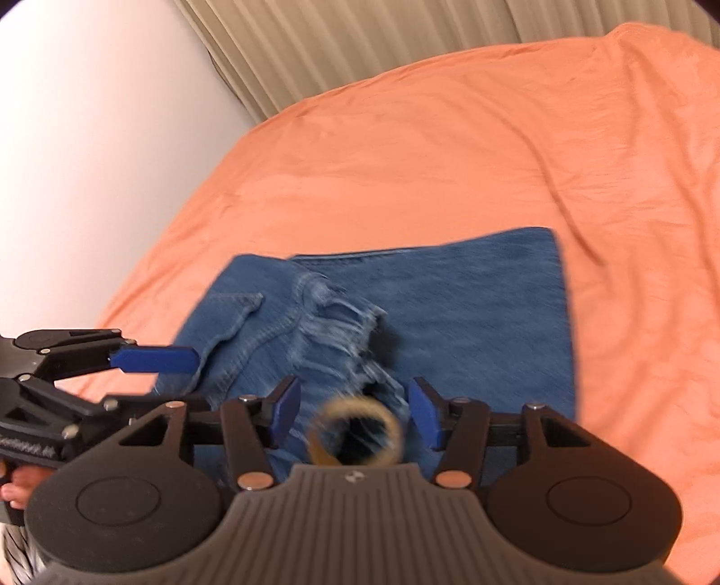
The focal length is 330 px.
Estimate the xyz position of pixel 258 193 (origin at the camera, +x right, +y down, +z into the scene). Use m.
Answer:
(-0.169, -0.200, 0.560)

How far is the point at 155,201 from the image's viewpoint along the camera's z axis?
1.109 meters

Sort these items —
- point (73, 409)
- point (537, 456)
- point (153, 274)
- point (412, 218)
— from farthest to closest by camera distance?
point (153, 274) > point (412, 218) > point (73, 409) > point (537, 456)

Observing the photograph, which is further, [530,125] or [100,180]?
[100,180]

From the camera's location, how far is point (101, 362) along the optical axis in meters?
0.194

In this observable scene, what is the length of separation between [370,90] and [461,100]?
308 mm

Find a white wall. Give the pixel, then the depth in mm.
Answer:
(90, 134), 827 mm

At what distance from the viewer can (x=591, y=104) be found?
1.078 feet

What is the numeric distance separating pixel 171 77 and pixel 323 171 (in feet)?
4.109

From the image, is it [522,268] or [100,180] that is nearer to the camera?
[522,268]

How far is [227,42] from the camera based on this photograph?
114.9cm

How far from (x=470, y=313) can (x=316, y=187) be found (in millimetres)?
328

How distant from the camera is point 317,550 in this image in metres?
0.043

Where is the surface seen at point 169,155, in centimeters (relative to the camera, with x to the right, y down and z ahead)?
(-76.3, -62.4, 114.1)

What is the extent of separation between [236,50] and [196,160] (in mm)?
606

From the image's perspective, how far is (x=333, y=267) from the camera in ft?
1.150

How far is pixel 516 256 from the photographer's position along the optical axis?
0.260m

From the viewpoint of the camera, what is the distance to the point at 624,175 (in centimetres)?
24.7

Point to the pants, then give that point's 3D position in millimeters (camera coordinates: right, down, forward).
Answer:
(473, 310), at (92, 3, 249)
